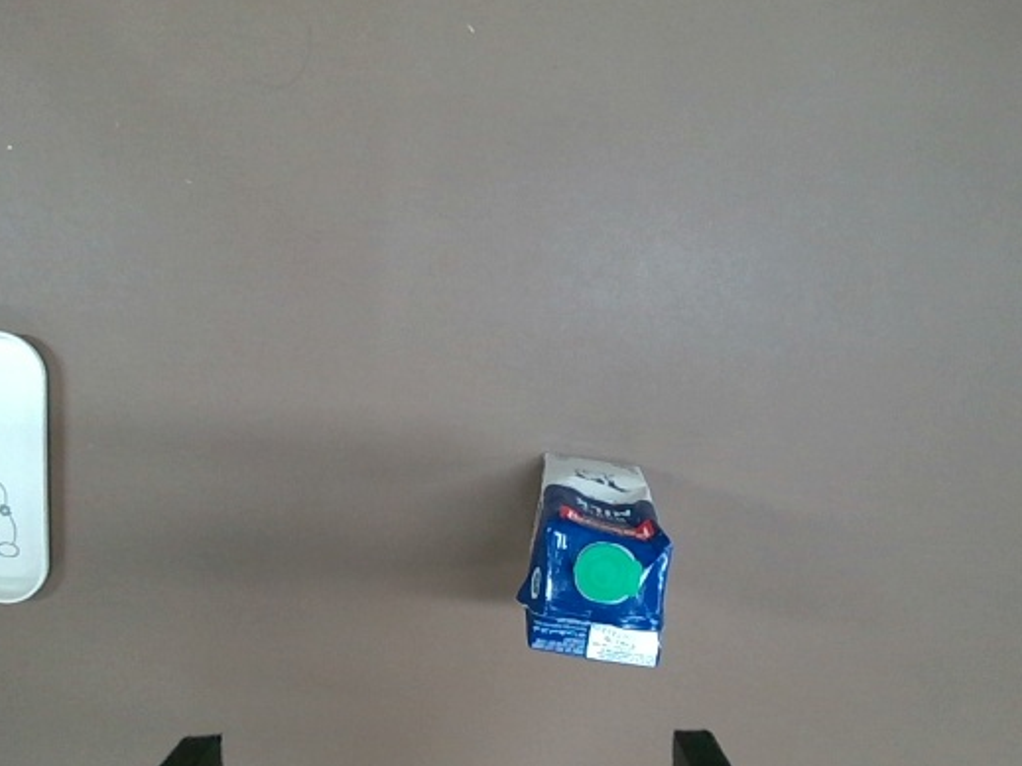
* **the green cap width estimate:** 3.6 cm.
